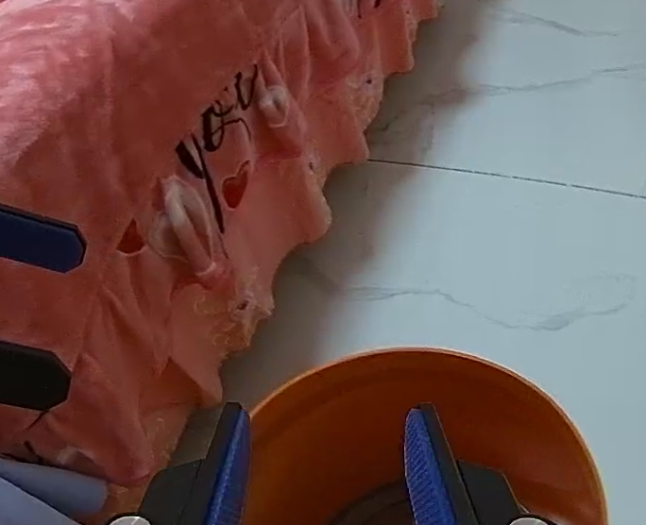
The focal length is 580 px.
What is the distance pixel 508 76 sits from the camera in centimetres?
107.7

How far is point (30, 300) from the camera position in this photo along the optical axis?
404 millimetres

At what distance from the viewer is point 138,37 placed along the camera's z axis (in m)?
0.472

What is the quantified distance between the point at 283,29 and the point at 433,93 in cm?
50.8

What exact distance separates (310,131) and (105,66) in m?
0.366

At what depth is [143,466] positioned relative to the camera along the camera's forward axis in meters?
0.501

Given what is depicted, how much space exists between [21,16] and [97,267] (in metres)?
0.261

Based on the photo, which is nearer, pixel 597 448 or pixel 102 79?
pixel 102 79

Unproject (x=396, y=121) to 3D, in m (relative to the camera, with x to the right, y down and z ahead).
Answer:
(0.135, -0.260, 1.052)

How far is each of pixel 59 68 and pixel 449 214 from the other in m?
0.614

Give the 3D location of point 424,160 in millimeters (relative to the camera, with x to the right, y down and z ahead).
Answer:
(171, -173, 968)

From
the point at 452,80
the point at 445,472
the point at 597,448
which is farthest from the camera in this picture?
the point at 452,80

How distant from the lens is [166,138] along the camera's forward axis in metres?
0.523

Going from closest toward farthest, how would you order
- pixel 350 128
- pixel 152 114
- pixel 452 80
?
pixel 152 114 < pixel 350 128 < pixel 452 80

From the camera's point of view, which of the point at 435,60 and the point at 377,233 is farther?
the point at 435,60

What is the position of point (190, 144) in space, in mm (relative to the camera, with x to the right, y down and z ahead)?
(-129, -115, 553)

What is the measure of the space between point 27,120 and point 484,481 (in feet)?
1.380

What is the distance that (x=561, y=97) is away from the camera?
0.997 m

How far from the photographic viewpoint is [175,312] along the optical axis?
0.584m

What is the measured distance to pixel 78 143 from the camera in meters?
0.435

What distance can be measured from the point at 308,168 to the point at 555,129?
1.580ft

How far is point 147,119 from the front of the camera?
0.499 metres

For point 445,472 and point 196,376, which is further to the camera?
point 196,376
